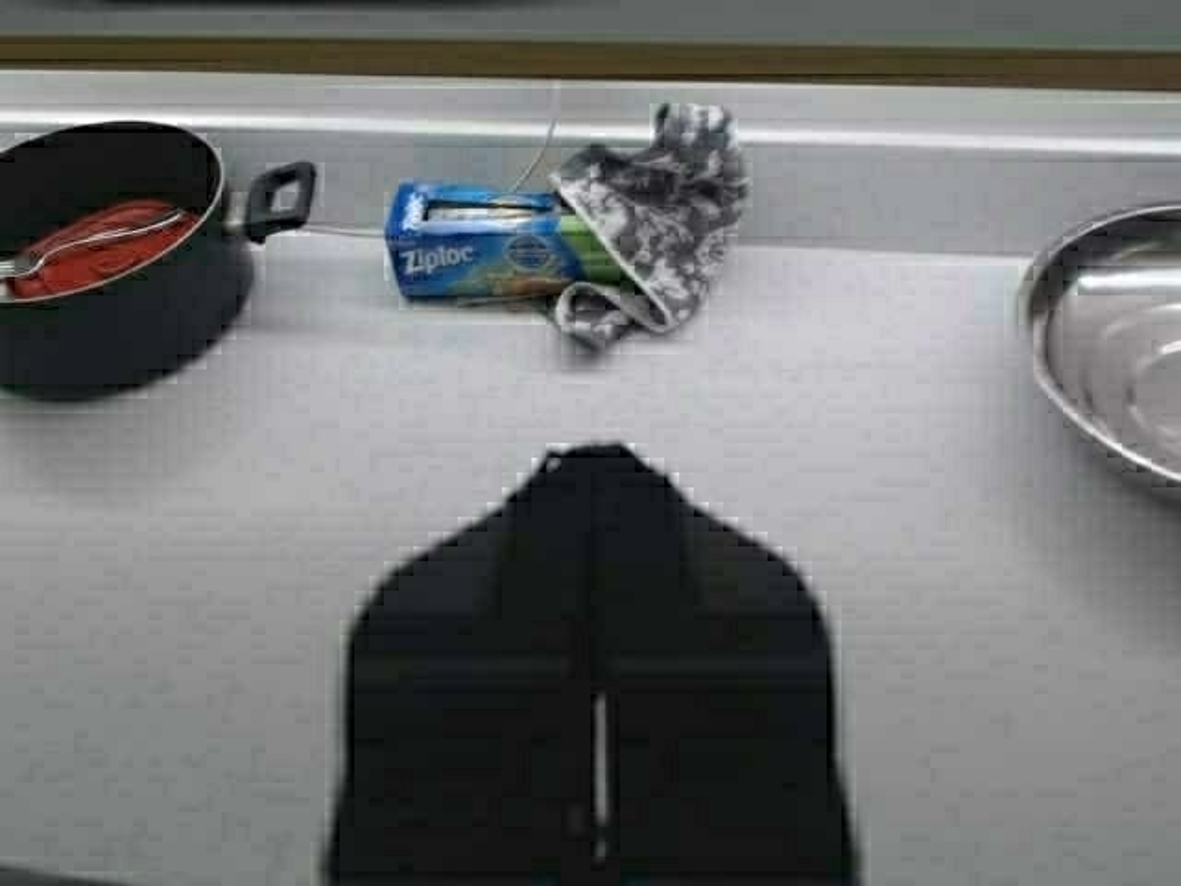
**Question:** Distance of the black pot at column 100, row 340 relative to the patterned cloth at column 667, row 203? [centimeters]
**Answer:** 40.3 cm

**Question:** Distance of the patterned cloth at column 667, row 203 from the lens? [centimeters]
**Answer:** 84.4 cm

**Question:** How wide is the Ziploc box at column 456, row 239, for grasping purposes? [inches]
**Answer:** 3.1 in

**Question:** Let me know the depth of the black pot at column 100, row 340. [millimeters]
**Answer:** 808 mm

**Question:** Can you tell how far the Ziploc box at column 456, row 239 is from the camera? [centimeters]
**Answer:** 85.5 cm

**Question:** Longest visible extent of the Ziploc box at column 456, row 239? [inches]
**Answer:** 5.2 in

